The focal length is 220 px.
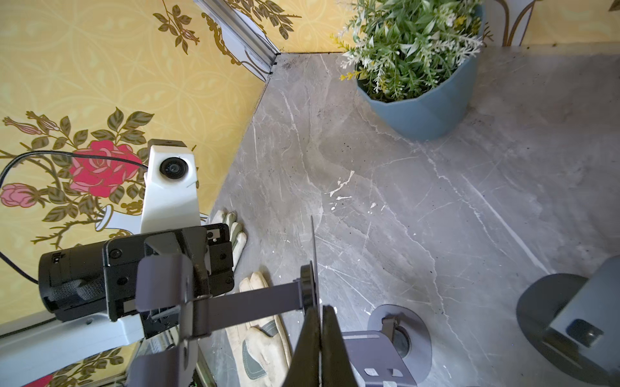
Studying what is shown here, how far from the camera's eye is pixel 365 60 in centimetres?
23.5

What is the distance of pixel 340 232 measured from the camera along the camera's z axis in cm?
37.6

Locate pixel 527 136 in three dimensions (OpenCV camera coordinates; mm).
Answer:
(257, -67, 266)

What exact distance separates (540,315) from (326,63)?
1.743 ft

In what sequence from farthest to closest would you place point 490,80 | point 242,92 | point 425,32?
point 242,92, point 490,80, point 425,32

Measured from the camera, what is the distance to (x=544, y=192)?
0.245 m

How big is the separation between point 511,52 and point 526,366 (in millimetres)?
358

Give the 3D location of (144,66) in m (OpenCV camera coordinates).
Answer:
(-0.388, -0.270, 0.491)

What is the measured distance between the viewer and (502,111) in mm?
286

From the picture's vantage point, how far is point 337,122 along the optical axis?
0.440 metres

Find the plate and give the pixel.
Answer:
(164, 284)

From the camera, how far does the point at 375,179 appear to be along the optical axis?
1.192 ft

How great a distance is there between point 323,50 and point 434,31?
0.375 m

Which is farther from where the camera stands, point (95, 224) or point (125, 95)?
point (95, 224)

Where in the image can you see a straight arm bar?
(254, 301)

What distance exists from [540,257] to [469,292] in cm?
7.9

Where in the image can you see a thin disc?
[314, 261]

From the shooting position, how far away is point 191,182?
0.548 feet

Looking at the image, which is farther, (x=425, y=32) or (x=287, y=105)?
(x=287, y=105)

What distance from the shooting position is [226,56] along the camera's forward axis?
584 millimetres
